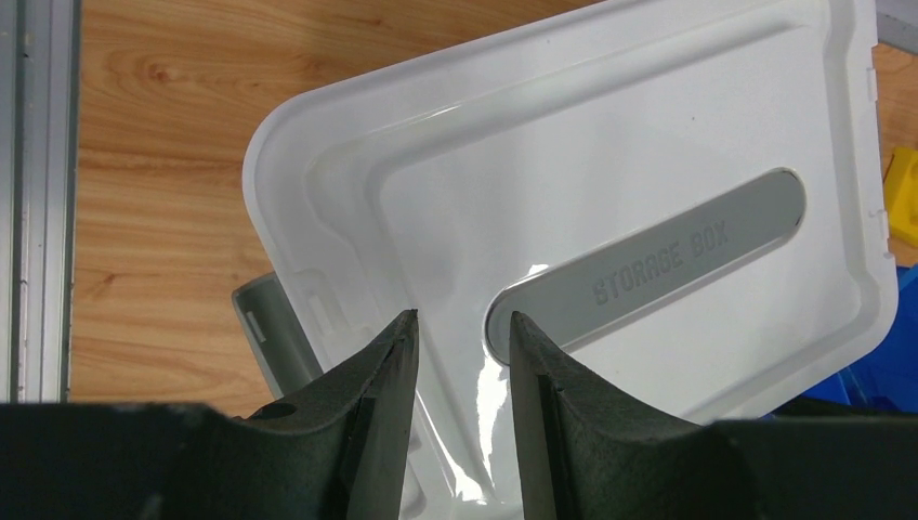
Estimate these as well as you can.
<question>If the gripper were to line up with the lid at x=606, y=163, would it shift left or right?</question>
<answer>Right</answer>
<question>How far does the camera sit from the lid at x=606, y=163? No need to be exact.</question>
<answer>19 cm</answer>
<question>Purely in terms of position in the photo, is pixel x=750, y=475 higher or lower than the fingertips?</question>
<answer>Lower</answer>
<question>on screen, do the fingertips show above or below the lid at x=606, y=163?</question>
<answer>Below</answer>
